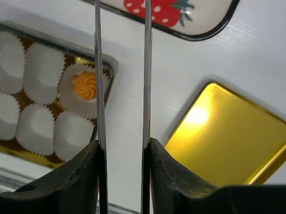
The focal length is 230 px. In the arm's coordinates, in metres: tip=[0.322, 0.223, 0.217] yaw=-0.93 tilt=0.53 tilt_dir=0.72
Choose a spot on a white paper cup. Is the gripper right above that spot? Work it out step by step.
White paper cup: pixel (69, 102)
Where the gripper would land: (135, 83)
Gap right in the picture ≈ -0.092 m
Gap up in the picture ≈ -0.023 m
Picture right, in the arm's axes = (cos(yaw), sin(yaw)) = (cos(-0.93), sin(-0.93)) = (0.598, -0.802)
Picture up, in the arm's axes = (-sin(yaw), cos(yaw)) = (0.802, 0.598)
Move = gap right · picture right + gap up · picture up = -0.092 · (0.598, -0.802) + (-0.023) · (0.802, 0.598) = (-0.073, 0.060) m
Goal = tip + move = (0.322, 0.223) + (-0.073, 0.060) = (0.249, 0.283) m
Distance to move = √((-0.073)² + 0.060²) = 0.094 m
Lined up (within 0.02 m)? 0.094 ≥ 0.02, so no
